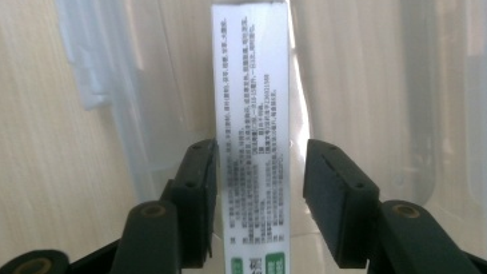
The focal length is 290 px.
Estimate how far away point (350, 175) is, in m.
0.078
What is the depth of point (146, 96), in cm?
20.3
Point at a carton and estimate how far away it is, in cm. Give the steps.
Pixel: (252, 83)
Opposite edges: (219, 153), (289, 152)
Size in the image = sqrt((289 - 219)^2 + (153 - 152)^2) = 70 px
True size ≈ 2.2 cm
Distance from the camera = focal length * true size / size in the image = 290 * 2.2 / 70 = 9.1 cm
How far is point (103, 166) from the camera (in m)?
0.213
